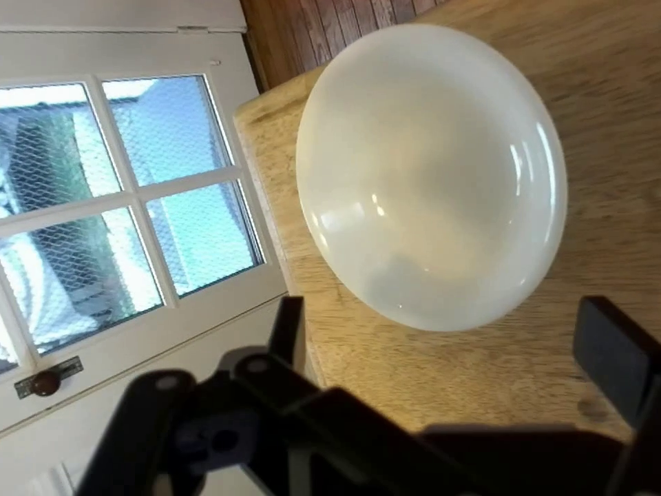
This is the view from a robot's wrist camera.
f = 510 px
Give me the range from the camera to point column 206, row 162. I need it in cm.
139.7 cm
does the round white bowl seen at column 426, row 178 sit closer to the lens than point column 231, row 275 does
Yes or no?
Yes
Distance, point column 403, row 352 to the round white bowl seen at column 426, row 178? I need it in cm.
11.6 cm
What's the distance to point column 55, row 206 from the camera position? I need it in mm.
1126 mm
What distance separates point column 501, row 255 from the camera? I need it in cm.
21.1 cm
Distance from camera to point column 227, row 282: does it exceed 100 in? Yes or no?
No
